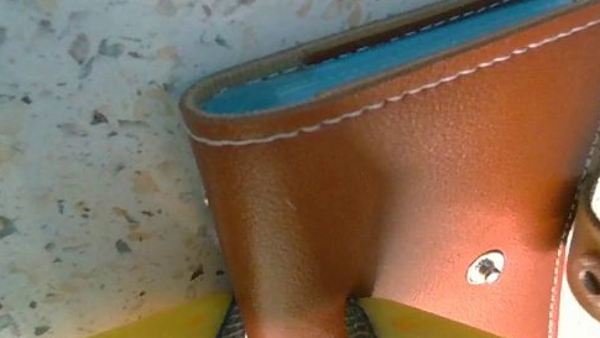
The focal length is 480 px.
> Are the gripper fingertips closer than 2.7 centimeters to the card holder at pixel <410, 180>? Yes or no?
No
